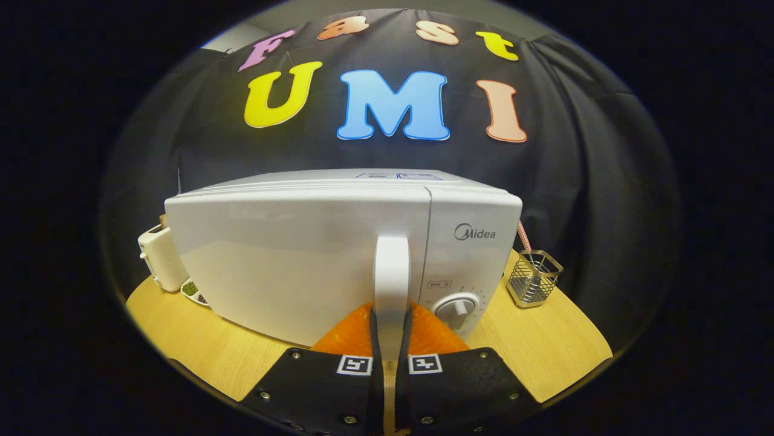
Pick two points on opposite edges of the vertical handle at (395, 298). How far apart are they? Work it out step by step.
True span: about 1.9 cm
Edge pixels: (375, 298), (408, 299)
Span in pixels = sqrt((408 - 375)^2 + (299 - 298)^2) = 33 px
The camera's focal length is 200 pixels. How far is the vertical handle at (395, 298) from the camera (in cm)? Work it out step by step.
Distance = focal length * true span / span in pixels = 200 * 1.9 / 33 = 11.5 cm
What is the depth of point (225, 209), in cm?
11.5
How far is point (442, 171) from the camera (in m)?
0.552
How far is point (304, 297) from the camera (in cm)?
14.5
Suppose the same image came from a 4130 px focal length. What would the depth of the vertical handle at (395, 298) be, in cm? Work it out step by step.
Distance = focal length * true span / span in pixels = 4130 * 1.9 / 33 = 237.8 cm
